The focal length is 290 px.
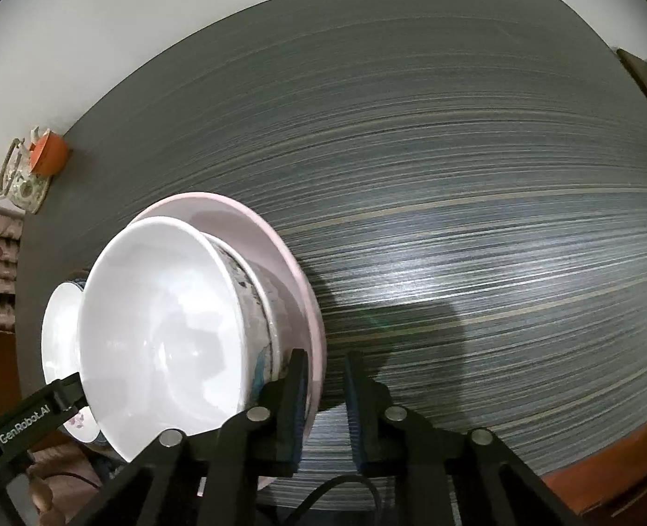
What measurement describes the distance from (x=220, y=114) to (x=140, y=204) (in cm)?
11.6

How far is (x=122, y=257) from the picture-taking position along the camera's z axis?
0.383 feet

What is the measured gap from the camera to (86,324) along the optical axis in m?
0.110

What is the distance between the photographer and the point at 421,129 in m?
0.182

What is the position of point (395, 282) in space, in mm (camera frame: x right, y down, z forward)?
(43, 11, 167)

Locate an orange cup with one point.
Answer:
(46,153)

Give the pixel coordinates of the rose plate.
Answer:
[60,328]

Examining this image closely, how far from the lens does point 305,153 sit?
200 millimetres

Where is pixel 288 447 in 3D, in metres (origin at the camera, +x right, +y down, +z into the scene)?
(-0.009, 0.049, 0.065)

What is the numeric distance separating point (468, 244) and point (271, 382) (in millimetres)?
137

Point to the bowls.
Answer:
[160,323]

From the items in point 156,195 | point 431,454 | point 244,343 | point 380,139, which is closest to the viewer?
point 431,454

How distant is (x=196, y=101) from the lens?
9.76 inches

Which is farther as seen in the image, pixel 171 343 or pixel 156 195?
pixel 156 195

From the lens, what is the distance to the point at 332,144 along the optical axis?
19.6 cm

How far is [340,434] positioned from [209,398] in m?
0.084

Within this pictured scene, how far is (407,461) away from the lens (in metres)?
0.056

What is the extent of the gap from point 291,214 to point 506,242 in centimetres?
14.3

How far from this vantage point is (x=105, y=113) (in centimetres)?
31.8

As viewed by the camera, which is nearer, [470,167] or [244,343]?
[244,343]
